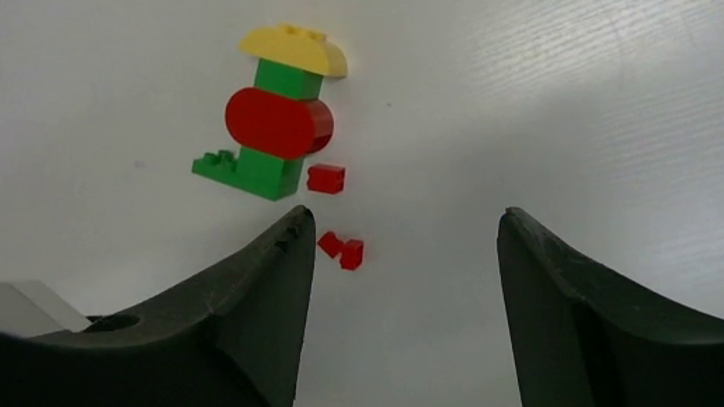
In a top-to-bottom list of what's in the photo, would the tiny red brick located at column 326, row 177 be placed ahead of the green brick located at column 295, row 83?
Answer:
no
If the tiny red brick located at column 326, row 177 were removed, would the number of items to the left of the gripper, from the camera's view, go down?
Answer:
yes
